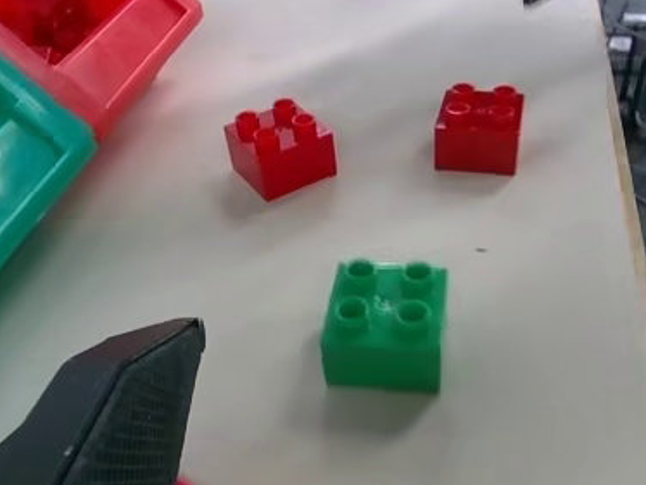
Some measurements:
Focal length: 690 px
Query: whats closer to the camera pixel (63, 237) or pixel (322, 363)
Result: pixel (322, 363)
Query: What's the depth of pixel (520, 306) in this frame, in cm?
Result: 20.3
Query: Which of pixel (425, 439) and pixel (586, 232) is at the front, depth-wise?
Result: pixel (425, 439)
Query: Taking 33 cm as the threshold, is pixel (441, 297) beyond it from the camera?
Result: Nope
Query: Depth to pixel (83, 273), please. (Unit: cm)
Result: 23.8
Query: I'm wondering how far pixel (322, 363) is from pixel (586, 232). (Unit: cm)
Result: 10.2
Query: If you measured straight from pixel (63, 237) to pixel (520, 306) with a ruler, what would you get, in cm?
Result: 16.4
